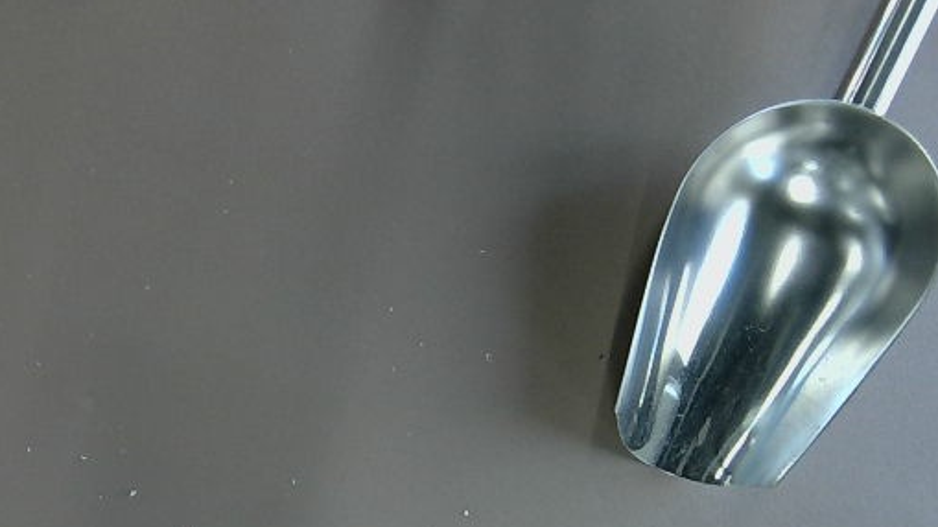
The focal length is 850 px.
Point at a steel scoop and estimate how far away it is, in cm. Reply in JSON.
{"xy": [802, 238], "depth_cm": 32.1}
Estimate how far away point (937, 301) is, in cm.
34.0
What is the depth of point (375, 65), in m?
0.344
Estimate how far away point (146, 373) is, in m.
0.342
